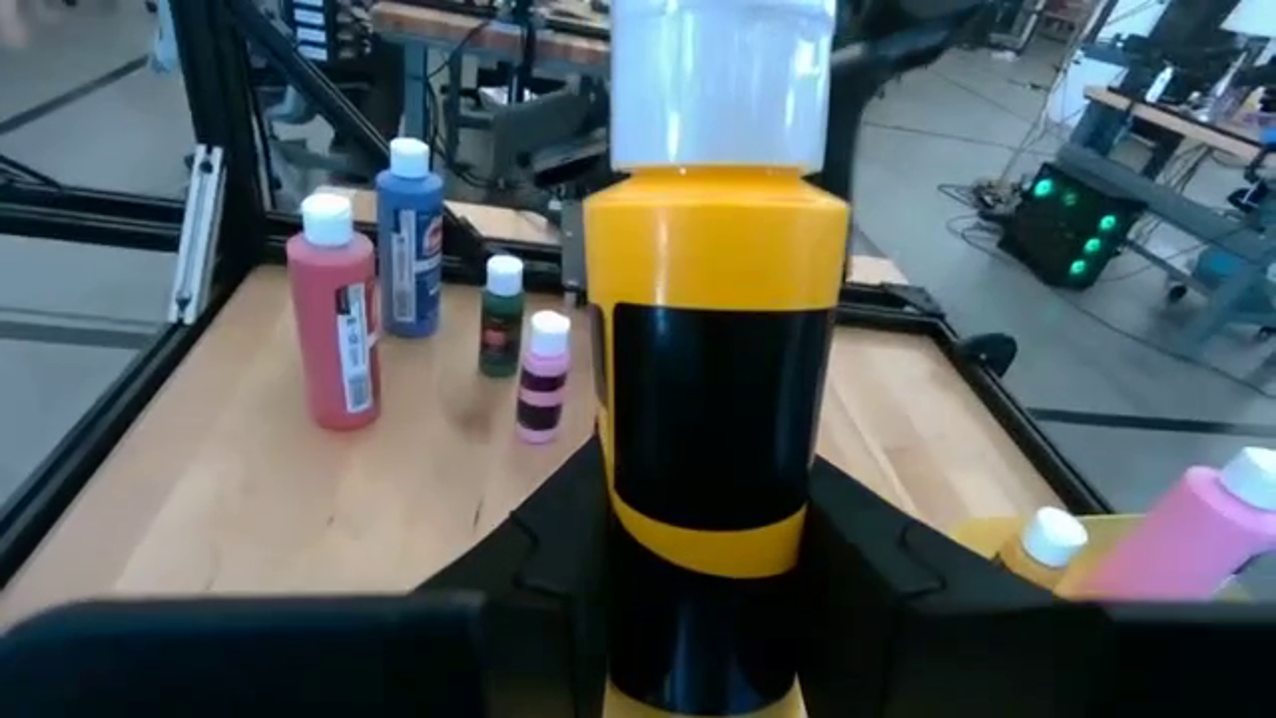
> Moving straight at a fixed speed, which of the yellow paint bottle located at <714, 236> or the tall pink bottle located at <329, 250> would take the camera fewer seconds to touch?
The yellow paint bottle.
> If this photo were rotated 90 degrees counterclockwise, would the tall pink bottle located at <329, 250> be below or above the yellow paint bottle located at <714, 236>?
Below.
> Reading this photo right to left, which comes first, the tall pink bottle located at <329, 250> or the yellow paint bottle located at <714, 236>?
The yellow paint bottle.
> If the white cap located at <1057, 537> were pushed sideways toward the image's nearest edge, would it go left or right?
Right.
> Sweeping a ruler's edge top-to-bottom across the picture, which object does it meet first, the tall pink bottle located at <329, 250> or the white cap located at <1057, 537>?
The tall pink bottle.
